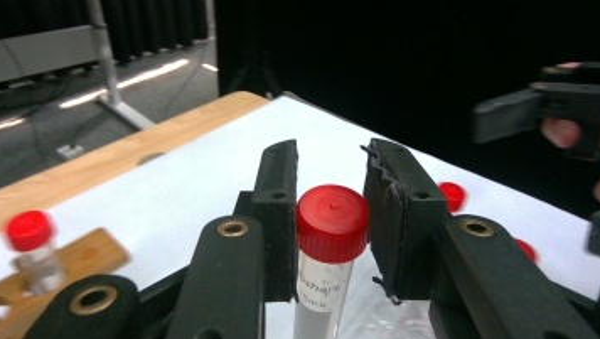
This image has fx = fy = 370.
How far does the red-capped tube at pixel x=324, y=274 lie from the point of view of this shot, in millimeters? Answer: Estimated at 92 mm.
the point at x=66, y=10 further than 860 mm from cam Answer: yes
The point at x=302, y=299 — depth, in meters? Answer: About 0.103 m from the camera.
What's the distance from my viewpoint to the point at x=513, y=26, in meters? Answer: 0.809 m or so.
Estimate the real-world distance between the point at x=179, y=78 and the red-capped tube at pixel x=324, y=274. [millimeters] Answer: Approximately 2183 mm.
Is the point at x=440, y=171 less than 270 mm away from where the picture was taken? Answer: no
